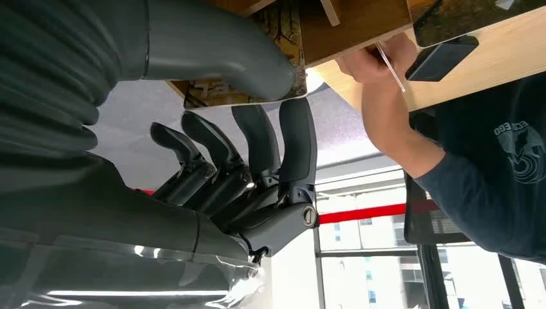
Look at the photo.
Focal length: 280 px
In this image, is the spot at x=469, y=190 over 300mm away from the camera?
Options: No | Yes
Yes
